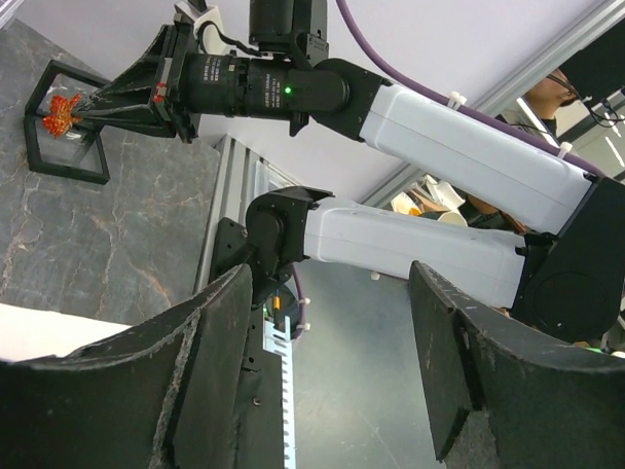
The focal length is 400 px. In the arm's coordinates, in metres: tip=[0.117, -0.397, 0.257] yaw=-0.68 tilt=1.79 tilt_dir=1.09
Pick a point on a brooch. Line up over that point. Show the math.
Brooch: pixel (60, 114)
Spot straight below the gripper: below the image
Error right in the image ≈ -0.173 m
Error up in the image ≈ 0.250 m
Image right, in the arm's axes = (cos(yaw), sin(yaw)) = (cos(-0.68), sin(-0.68)) = (0.778, -0.629)
Image up, in the arm's axes = (-sin(yaw), cos(yaw)) = (0.629, 0.778)
Move = error right · image right + error up · image up = -0.173 · (0.778, -0.629) + 0.250 · (0.629, 0.778) = (0.023, 0.303) m
Goal = tip + move = (0.117, -0.397) + (0.023, 0.303) = (0.140, -0.094) m
Distance to move = √(0.023² + 0.303²) = 0.304 m
Already lined up (within 0.02 m)? 0.304 ≥ 0.02, so no
